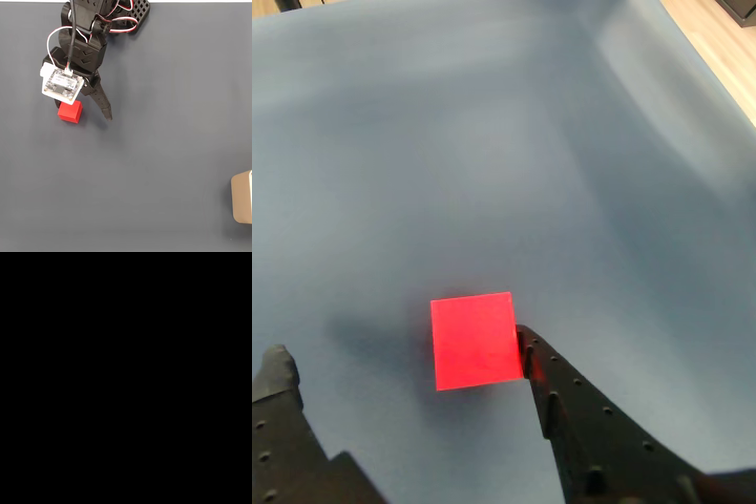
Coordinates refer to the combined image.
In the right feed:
Question: In this picture, how far from the camera is point (454, 395) in cm?
Answer: Approximately 15.3 centimeters.

Question: At what distance from the camera does point (276, 161) appear in cm?
Answer: 17.9 centimeters or so.

Question: How far away from the viewer does point (367, 350) sit in cm?
Answer: That's 15.5 centimeters.

Question: I need to know if point (313, 181) is closer than 30 centimeters to the camera. Reply YES or NO.
Answer: YES

Question: How far away from the viewer does point (258, 160) sit in cm?
Answer: Looks like 17.8 centimeters.

Question: What's the straight distance from point (454, 395) over to point (308, 171) in cm?
Answer: It comes to 13.1 centimeters.

